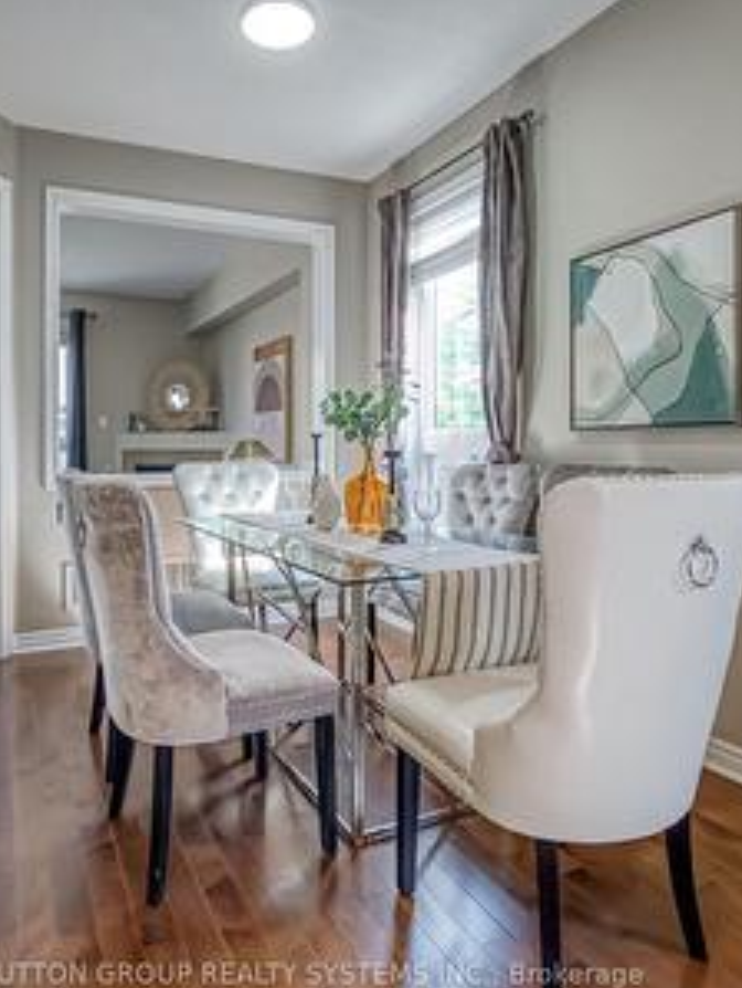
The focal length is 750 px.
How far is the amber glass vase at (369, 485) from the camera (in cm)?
273.4
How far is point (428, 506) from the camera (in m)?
2.44
